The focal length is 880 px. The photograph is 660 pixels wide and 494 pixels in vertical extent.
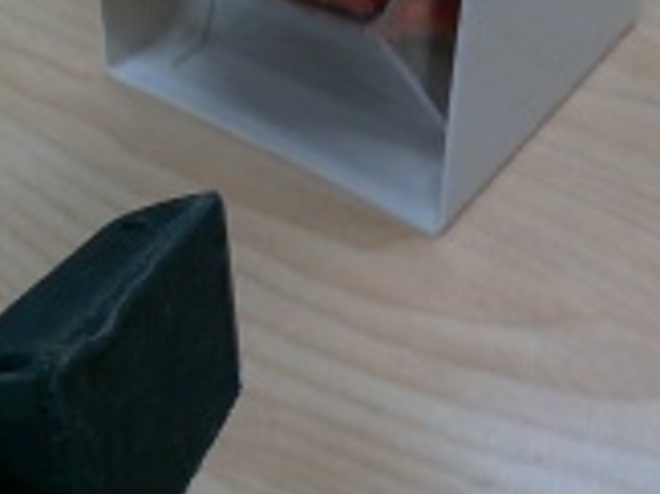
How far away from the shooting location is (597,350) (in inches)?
8.43

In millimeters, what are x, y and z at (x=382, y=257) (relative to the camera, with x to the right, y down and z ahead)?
(15, 3, 244)

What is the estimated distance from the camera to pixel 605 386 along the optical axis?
0.679 ft

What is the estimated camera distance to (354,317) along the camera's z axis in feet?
0.762

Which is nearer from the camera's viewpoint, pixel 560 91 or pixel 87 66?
pixel 560 91

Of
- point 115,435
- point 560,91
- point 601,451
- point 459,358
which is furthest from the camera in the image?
point 560,91

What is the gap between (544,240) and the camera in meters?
0.241

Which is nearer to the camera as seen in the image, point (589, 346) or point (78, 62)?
point (589, 346)

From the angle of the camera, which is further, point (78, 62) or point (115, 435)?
point (78, 62)

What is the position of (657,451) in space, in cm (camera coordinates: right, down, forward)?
(7.5, 4.7, 19.4)

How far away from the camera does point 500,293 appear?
231 millimetres

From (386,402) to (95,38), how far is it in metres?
0.187

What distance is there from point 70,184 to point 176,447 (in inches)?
8.05

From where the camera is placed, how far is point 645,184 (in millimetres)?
249

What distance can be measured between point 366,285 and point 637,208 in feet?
0.266

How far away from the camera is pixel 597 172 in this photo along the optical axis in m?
0.255

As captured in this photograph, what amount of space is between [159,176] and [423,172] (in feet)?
0.259

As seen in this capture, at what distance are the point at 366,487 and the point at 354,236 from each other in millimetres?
76

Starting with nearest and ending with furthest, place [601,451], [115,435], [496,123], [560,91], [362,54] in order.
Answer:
[115,435] < [601,451] < [496,123] < [560,91] < [362,54]

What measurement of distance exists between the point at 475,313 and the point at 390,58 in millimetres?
69

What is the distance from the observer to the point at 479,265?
238 mm

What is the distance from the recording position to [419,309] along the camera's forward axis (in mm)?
231

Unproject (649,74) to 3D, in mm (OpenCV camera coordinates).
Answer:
(108, -58, 283)
